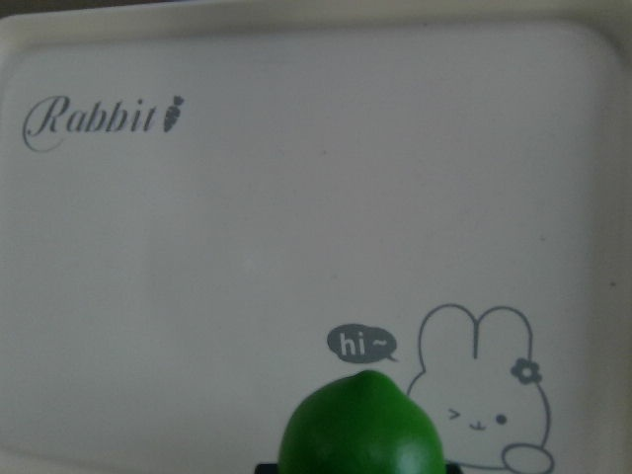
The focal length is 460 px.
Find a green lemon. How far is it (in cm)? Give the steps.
Pixel: (356, 427)
Endpoints: (288, 422), (431, 422)
Apparent size = 431 − 288 = 143 px
Physical size ≈ 3.9 cm
Depth = focal length × physical size ÷ apparent size = 460 × 3.9 ÷ 143 = 12.5 cm
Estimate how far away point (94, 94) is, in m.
0.221
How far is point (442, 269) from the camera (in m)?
0.183
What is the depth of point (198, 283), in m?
0.205
